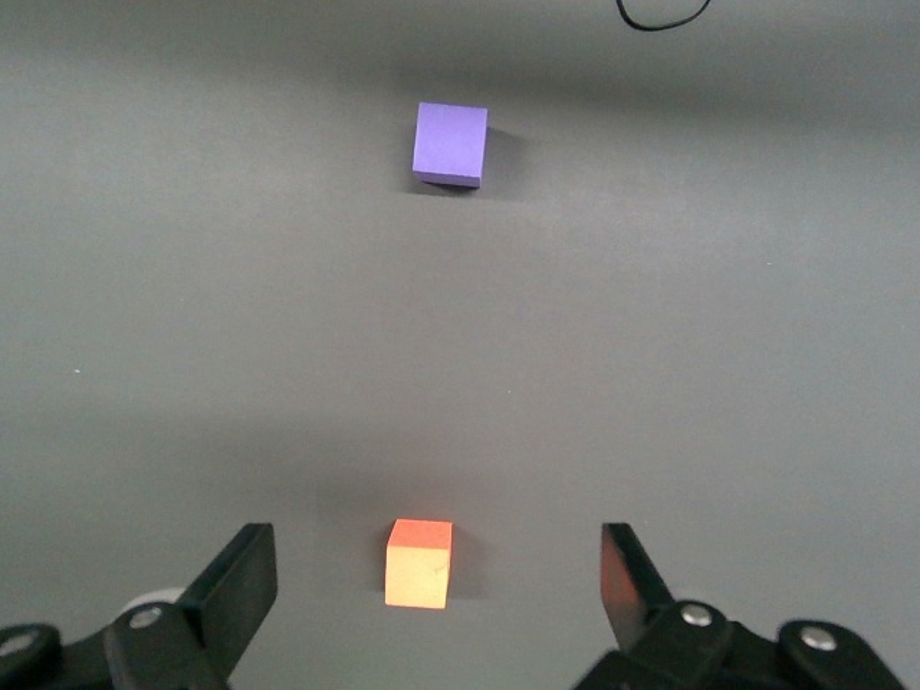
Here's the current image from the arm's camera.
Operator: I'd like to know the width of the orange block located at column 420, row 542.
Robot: Best guess: 6.0 centimeters.
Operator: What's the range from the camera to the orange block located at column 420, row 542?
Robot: 55.1 centimeters from the camera.
